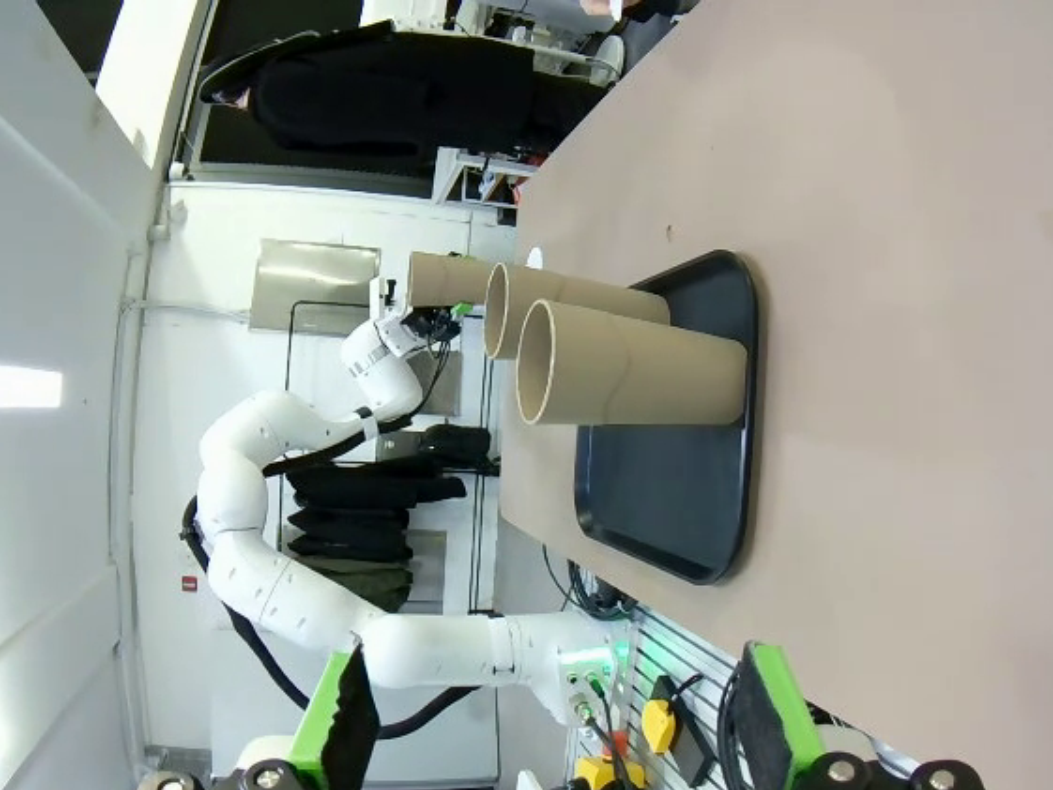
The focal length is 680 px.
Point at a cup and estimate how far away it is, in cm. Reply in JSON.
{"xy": [594, 366], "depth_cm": 43.2}
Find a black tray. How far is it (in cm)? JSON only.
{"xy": [659, 488], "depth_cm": 61.6}
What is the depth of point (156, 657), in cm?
392.8
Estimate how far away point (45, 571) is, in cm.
272.3
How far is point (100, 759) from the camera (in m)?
3.255
